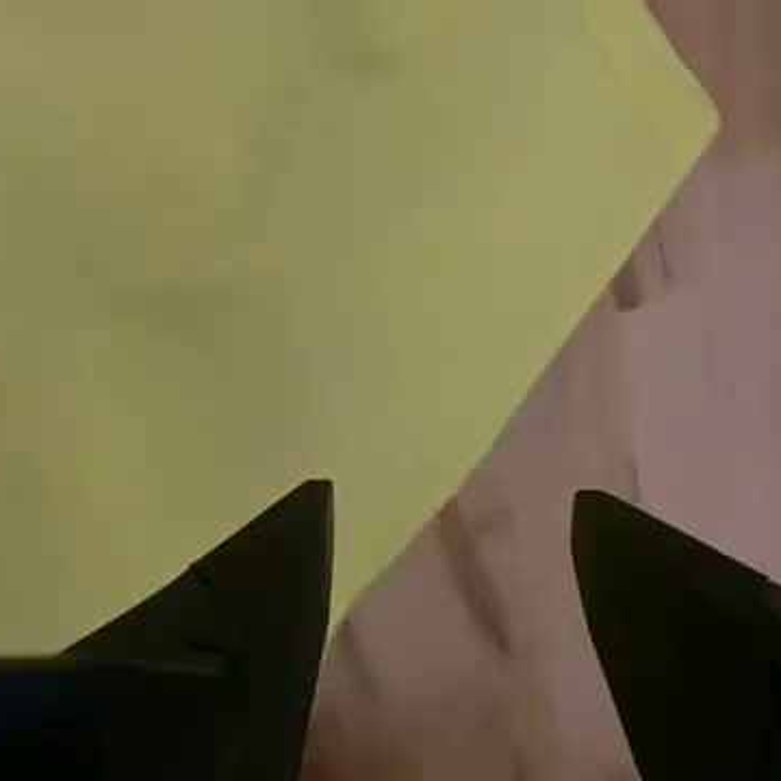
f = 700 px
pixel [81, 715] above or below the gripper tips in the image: below
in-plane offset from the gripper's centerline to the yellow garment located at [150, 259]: left: 6.1 cm, then up: 3.1 cm
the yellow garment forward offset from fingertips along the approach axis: 5.1 cm
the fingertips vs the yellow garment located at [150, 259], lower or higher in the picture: lower
